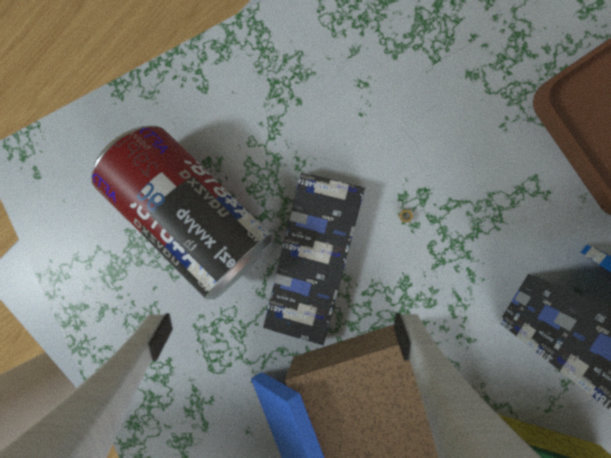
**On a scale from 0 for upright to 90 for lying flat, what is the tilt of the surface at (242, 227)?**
34 degrees

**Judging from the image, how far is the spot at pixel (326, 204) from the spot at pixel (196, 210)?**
95 millimeters

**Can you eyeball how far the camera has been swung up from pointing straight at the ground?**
8 degrees

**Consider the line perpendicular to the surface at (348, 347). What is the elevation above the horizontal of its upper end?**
0 degrees

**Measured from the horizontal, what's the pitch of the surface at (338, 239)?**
0 degrees

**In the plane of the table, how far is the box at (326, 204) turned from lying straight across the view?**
76 degrees

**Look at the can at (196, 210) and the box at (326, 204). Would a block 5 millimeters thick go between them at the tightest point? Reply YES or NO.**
YES

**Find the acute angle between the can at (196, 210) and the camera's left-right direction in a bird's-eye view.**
44 degrees

